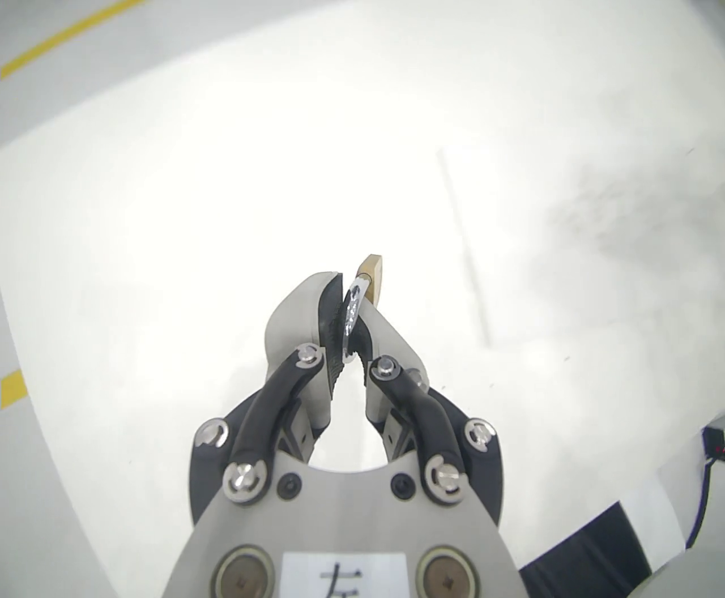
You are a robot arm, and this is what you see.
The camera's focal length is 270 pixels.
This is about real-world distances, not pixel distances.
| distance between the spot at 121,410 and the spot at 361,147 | 33.2 centimeters. |
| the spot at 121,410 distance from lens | 23.1 centimeters. |
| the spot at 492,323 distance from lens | 24.9 centimeters. |
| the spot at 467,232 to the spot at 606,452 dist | 25.2 centimeters. |
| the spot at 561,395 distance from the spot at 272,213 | 32.1 centimeters. |
